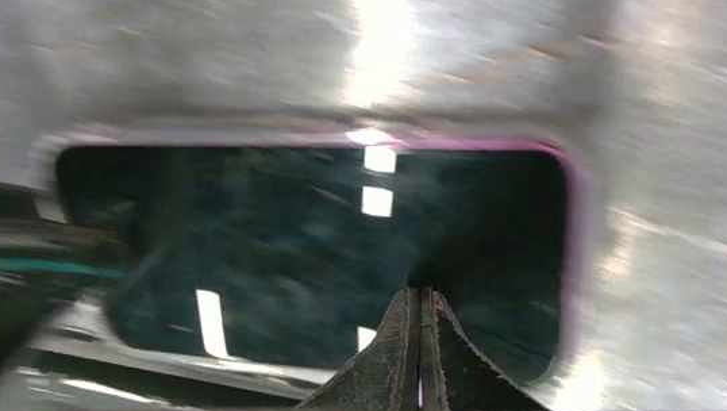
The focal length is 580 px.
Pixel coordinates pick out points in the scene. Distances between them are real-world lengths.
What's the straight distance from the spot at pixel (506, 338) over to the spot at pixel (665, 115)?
6.9cm
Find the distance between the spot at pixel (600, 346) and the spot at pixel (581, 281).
2.1cm
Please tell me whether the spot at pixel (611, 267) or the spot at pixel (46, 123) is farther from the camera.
the spot at pixel (46, 123)
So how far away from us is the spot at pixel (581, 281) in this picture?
14.2cm
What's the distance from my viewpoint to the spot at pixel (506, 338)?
15.1cm
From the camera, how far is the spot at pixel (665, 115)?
12.0cm
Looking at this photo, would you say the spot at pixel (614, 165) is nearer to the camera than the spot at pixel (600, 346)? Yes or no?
yes
